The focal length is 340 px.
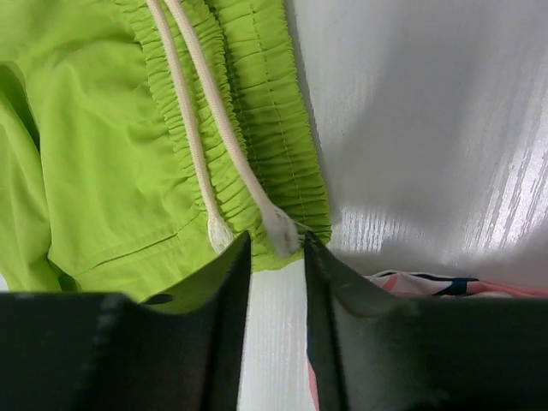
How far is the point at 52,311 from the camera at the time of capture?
3.4 cm

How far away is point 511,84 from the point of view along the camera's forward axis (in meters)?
0.13

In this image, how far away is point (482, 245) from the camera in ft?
0.50

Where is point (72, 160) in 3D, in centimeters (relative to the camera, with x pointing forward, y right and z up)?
(21.0, -13.0, 3.1)

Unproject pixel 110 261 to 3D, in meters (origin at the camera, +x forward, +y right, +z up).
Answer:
(0.229, -0.115, -0.036)

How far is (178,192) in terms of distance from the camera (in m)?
0.18

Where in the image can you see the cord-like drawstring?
[190,128]

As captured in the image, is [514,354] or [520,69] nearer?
[514,354]

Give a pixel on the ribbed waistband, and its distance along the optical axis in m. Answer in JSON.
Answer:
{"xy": [274, 128], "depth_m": 0.160}

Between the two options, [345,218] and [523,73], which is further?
[345,218]

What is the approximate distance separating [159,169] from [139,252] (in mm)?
61

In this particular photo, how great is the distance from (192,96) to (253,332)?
17.5 centimetres

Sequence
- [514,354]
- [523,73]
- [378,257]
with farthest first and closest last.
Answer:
[378,257], [523,73], [514,354]

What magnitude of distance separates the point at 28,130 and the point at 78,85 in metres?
0.07

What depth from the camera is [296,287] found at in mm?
216

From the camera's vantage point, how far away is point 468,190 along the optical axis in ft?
0.49

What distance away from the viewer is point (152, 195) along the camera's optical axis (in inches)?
7.72

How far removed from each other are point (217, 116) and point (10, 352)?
13.2 cm

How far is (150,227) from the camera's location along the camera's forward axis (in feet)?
0.67
